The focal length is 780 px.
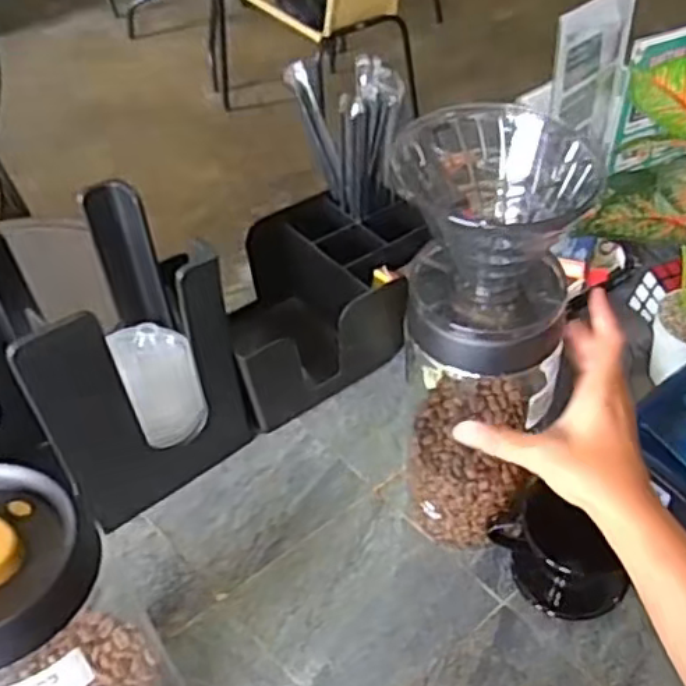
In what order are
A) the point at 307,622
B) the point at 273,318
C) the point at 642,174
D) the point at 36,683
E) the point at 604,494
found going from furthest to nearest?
the point at 273,318 > the point at 642,174 > the point at 307,622 > the point at 604,494 > the point at 36,683

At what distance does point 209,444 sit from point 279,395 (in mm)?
70

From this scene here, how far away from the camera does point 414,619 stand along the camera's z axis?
1.876 feet

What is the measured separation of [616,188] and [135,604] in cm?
50.4

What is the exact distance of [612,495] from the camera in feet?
1.426

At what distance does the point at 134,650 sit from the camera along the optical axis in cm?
49.1

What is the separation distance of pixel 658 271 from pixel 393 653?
0.452 metres

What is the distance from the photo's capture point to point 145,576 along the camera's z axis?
0.615 meters

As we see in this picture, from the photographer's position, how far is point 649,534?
1.378ft

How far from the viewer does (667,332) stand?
67.8cm

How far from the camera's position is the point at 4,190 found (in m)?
1.351

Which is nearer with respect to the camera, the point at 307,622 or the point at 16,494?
the point at 16,494

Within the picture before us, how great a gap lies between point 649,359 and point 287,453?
0.357 meters

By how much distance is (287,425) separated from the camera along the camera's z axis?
2.356 feet

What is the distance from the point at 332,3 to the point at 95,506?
2048 millimetres

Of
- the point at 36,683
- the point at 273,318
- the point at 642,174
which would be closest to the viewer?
the point at 36,683

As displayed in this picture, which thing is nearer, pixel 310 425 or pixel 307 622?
pixel 307 622

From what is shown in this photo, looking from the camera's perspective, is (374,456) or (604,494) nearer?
(604,494)

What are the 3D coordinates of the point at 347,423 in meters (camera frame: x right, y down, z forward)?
(0.007, 0.074, 0.714)

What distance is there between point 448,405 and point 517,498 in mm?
88

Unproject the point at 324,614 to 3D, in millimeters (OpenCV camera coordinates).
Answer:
(-13, 204, 583)

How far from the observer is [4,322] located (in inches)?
24.10

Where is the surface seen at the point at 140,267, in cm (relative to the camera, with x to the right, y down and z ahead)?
(-14.9, -5.4, 66.9)
